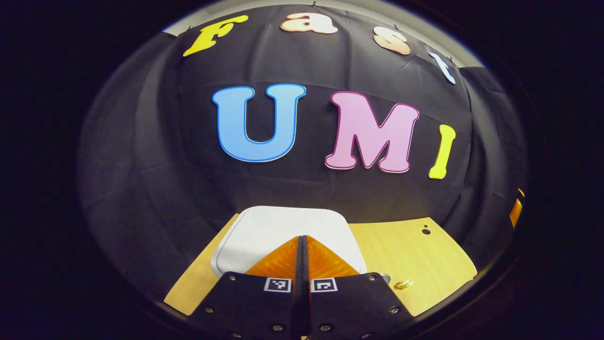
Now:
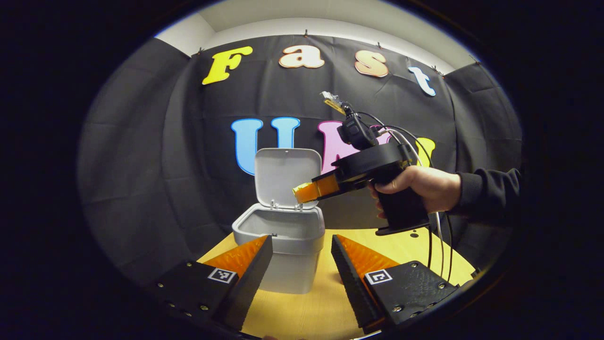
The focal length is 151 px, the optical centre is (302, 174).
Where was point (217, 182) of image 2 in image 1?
[198, 170]
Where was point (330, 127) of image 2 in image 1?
[346, 99]
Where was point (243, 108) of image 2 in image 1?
[229, 75]
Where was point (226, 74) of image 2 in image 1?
[212, 42]
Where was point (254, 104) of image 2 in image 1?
[244, 70]
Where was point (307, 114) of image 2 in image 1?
[316, 82]
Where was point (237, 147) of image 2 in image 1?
[220, 122]
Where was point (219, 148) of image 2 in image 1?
[198, 127]
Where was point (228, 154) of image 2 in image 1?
[209, 132]
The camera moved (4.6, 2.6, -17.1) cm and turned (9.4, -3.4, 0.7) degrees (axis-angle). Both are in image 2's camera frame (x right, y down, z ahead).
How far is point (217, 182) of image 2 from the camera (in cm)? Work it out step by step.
Same point in image 1: (198, 170)
Lens distortion: too large to triangulate
Depth by eye ≈ 74.1 cm
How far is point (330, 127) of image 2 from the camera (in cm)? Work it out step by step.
Same point in image 1: (346, 99)
Lens distortion: too large to triangulate
Depth by eye ≈ 64.3 cm
